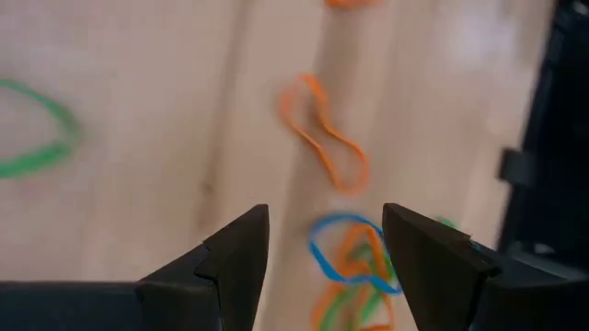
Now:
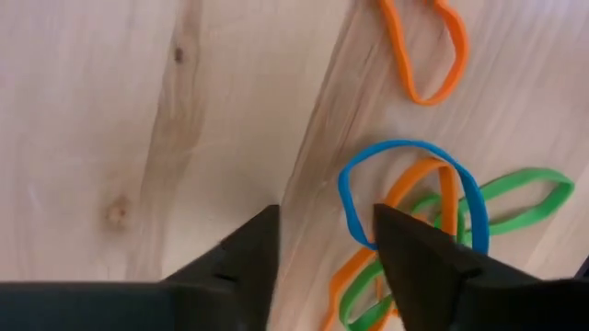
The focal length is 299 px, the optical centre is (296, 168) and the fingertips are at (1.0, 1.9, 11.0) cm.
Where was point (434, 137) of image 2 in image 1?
[359, 210]
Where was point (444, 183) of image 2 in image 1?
[371, 239]
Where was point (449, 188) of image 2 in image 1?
[375, 243]
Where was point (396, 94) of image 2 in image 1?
[332, 190]
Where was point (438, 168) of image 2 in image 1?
[366, 230]
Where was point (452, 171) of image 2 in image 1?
[374, 231]
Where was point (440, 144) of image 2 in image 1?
[363, 215]
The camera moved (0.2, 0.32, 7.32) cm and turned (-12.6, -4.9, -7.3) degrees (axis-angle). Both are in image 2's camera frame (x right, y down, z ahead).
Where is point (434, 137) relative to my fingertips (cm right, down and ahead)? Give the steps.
Match in image 1: (359, 210)
Lens distortion: small
Without the rotation = (359, 210) rotated by (12.6, 4.9, 7.3) degrees = (384, 154)
Shift in x = 384 − 434 = -50 px
Pixels from centre = 384 − 296 = 88 px
Depth = (focal length × move right − pixels from centre × move ahead) ÷ shift = (299 × 0.2 − 88 × 7.32) ÷ (-50) = (59.8 − 644.16) ÷ (-50) = -584.36 ÷ (-50) = 11.7 cm
Right of the camera = (x − centre x) × depth ÷ focal length = (434 − 296) × 11.7 ÷ 299 = 5.4 cm
Down from the camera = (y − centre y) × depth ÷ focal length = (137 − 168) × 11.7 ÷ 299 = -1.2 cm
Offset = (right, down, depth) − fingertips = (5.4, -1.2, 11.7) − (1.0, 1.9, 11.0) = (4.4, -3.1, 0.7) cm
If I closed now, would that point be between the fingertips? no
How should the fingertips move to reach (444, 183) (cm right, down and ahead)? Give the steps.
Match in image 1: (371, 239)
Lens distortion: small
Without the rotation = (371, 239) rotated by (12.6, 4.9, 7.3) degrees = (391, 183)
Shift in x = 391 − 444 = -53 px
Pixels from centre = 391 − 296 = 95 px
Depth = (focal length × move right − pixels from centre × move ahead) ÷ shift = (299 × 0.2 − 95 × 7.32) ÷ (-53) = (59.8 − 695.4) ÷ (-53) = -635.6 ÷ (-53) = 12.0 cm
Right of the camera = (x − centre x) × depth ÷ focal length = (444 − 296) × 12.0 ÷ 299 = 5.9 cm
Down from the camera = (y − centre y) × depth ÷ focal length = (183 − 168) × 12.0 ÷ 299 = 0.6 cm
Offset = (right, down, depth) − fingertips = (5.9, 0.6, 12.0) − (1.0, 1.9, 11.0) = (4.9, -1.3, 1.0) cm
If I closed now, would that point be between the fingertips? maybe
